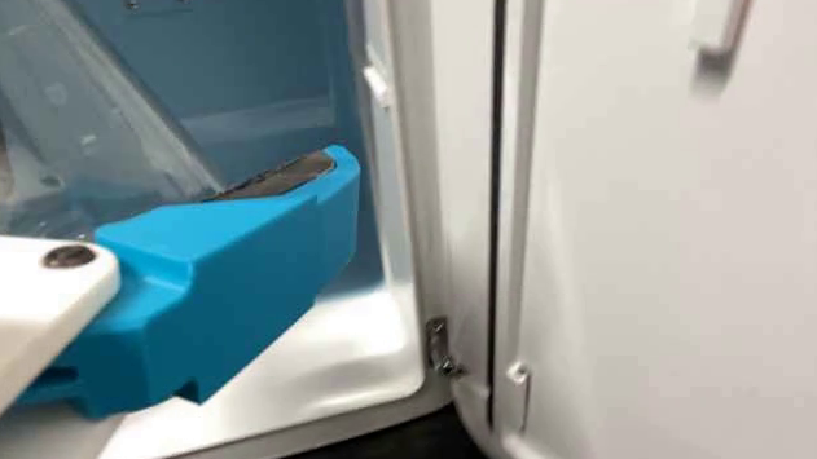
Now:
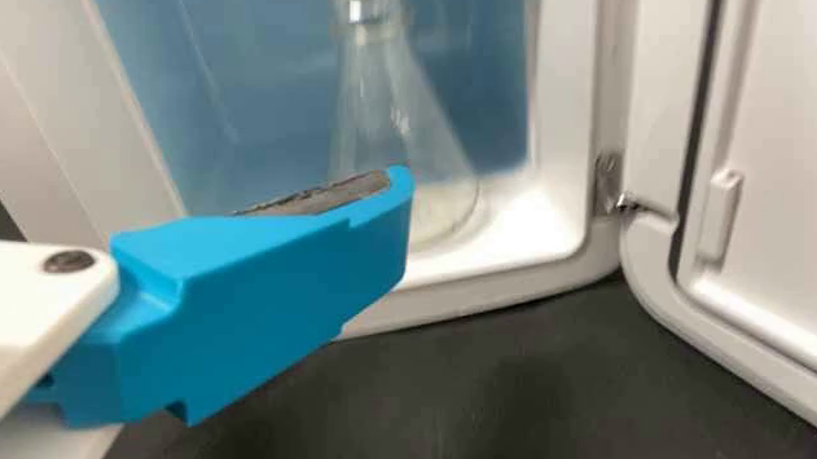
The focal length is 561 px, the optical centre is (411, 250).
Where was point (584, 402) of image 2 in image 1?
out of view
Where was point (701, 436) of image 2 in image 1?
out of view
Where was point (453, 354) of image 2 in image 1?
out of view
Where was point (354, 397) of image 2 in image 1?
out of view
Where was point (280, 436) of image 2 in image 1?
out of view
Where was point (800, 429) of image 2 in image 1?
out of view
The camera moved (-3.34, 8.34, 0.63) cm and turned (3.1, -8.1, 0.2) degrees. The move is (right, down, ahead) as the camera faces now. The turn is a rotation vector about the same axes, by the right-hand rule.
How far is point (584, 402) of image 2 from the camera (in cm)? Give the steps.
Match in image 1: out of view, so can't triangulate
Depth ≈ 22.4 cm
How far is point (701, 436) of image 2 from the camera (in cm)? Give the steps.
Match in image 1: out of view, so can't triangulate
Depth ≈ 20.2 cm
